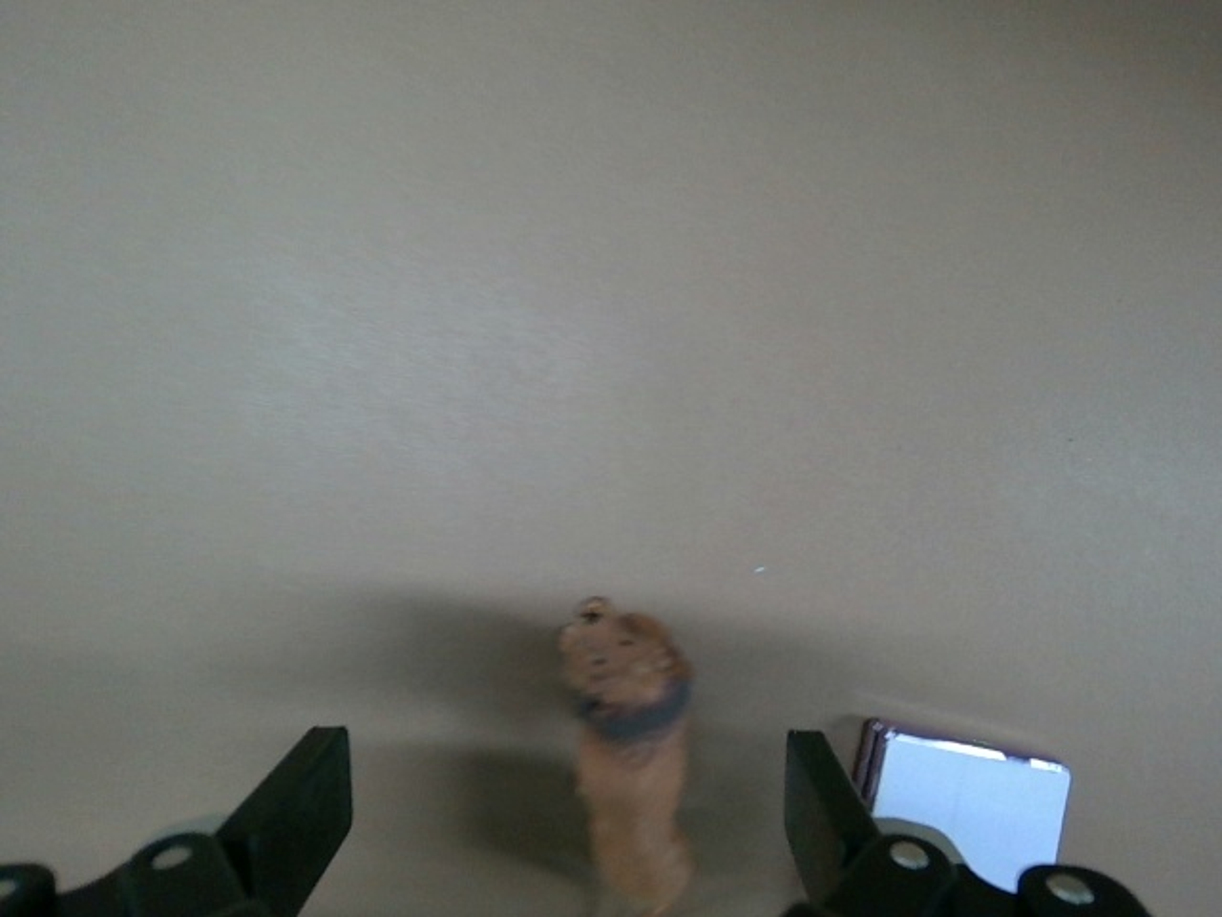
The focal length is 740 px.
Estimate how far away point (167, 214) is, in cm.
23.9
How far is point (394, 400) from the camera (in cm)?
24.7
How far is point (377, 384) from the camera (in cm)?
24.6
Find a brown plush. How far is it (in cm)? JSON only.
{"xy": [625, 667], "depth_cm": 18.5}
